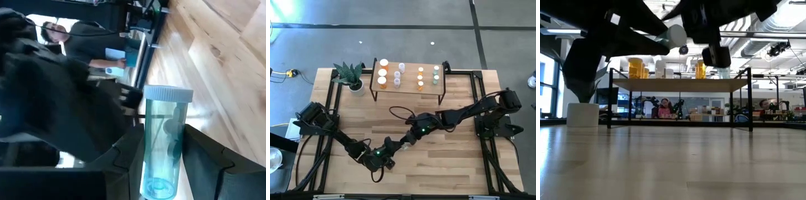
Looking at the point at column 223, row 134 and the pale green bottle seen at column 163, row 142, the camera sits closer to the pale green bottle seen at column 163, row 142.
The distance between the lens and the point at column 154, row 72 is 57.7cm.
The depth at the point at column 182, row 17 is 38.8cm.
The distance from the camera to the white cap seen at column 168, row 93 is 8.6cm.
The segment joining the white cap seen at column 168, row 93 and the pale green bottle seen at column 163, row 142 has a length of 2.5cm.
The distance from the camera to the point at column 256, row 127 is 18.4cm.
